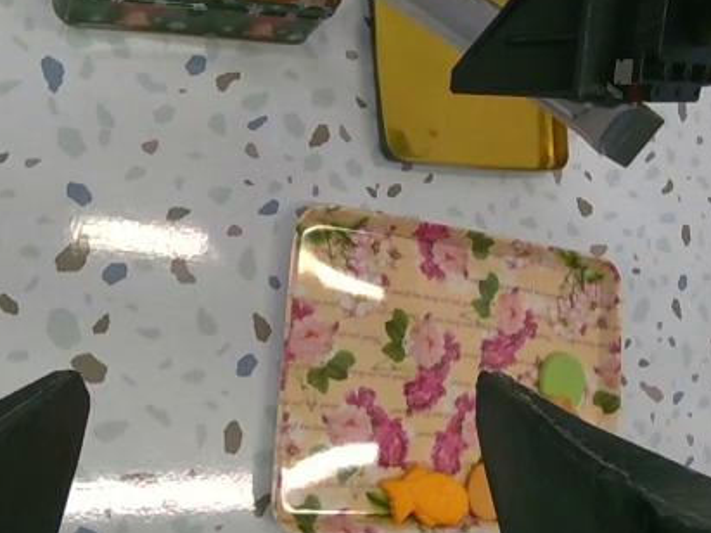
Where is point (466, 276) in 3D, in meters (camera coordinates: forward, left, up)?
(0.512, -0.082, -0.007)

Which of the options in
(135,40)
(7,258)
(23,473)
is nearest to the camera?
(23,473)

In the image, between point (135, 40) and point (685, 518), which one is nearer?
point (685, 518)

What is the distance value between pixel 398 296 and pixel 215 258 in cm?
13.5

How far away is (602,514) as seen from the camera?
0.088 metres

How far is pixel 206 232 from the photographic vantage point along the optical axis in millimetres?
424

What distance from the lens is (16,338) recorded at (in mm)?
365

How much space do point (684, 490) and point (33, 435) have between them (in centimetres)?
10.2

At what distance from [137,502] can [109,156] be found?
0.207 meters

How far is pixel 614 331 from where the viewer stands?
568 millimetres

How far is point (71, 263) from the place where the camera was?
1.259 feet

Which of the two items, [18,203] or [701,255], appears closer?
[18,203]

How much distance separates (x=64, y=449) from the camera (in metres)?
0.130

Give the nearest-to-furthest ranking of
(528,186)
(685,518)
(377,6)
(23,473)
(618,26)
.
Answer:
(685,518)
(23,473)
(618,26)
(377,6)
(528,186)

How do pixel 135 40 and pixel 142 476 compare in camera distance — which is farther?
pixel 135 40

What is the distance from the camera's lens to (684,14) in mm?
253

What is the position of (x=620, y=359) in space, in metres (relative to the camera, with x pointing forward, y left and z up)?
(0.564, -0.216, -0.076)

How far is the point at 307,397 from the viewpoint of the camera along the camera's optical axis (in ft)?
1.447

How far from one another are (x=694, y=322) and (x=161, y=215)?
49.2 centimetres

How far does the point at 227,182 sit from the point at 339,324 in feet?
0.395

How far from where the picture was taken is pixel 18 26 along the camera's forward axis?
382mm

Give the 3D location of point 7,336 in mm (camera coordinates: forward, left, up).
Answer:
(363, 194, -39)

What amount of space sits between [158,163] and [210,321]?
10.3 cm
